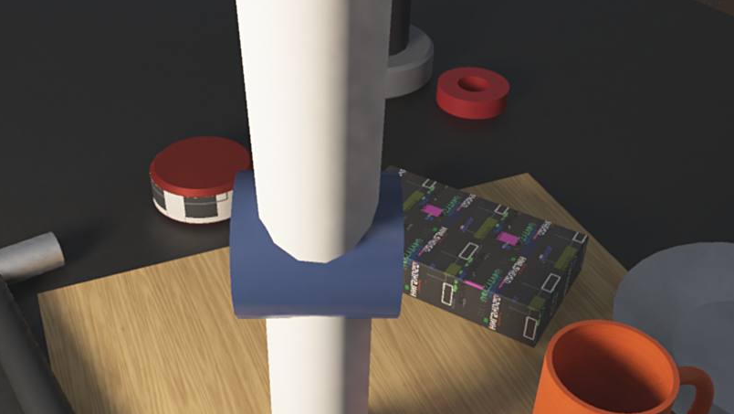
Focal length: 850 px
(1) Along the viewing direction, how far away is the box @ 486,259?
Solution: ~60.7cm.
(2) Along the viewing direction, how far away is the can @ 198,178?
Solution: ~67.7cm.
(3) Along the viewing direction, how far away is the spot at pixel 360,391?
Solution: ~40.4cm.
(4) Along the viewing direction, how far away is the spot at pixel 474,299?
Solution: ~59.1cm.
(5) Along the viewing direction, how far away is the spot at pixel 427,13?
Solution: ~102.5cm.
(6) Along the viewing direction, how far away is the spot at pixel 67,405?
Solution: ~51.1cm.
